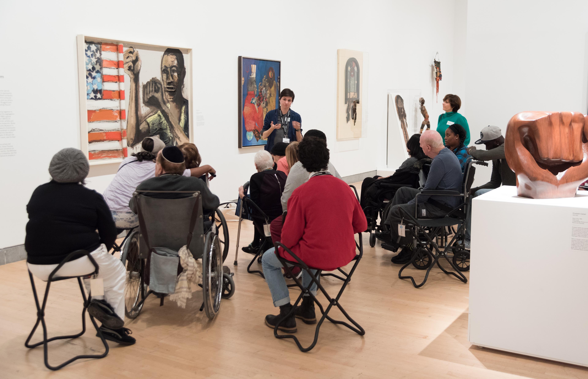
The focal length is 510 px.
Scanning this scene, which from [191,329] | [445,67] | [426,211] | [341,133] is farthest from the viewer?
[445,67]

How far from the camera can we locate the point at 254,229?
17.3 feet

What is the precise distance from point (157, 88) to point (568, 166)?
504 cm

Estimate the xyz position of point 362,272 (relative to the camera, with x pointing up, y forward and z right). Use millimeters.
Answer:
(-803, 4941, 664)

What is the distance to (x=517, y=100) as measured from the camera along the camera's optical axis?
22.7 feet

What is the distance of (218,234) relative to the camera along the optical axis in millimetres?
5188

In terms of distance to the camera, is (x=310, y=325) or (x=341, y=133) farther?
(x=341, y=133)

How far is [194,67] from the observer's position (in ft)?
23.7

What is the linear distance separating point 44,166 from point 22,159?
10.1 inches

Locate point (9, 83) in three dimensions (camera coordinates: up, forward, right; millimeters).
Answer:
(1048, 5039, -2819)

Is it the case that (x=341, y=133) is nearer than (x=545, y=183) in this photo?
No

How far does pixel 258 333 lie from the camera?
11.5 feet

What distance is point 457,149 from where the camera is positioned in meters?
5.84

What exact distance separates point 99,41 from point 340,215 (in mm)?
4135

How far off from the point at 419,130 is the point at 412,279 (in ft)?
31.9

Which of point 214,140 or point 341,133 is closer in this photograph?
point 214,140

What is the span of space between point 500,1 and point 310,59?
375 cm

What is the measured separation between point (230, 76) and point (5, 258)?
4.10m

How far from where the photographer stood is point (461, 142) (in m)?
5.78

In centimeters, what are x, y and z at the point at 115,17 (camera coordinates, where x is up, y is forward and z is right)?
(206, 609, -213)

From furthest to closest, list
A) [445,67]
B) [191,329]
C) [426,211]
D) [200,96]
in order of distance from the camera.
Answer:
[445,67] > [200,96] > [426,211] > [191,329]

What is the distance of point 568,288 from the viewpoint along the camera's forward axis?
117 inches

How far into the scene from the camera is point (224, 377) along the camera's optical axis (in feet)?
9.43
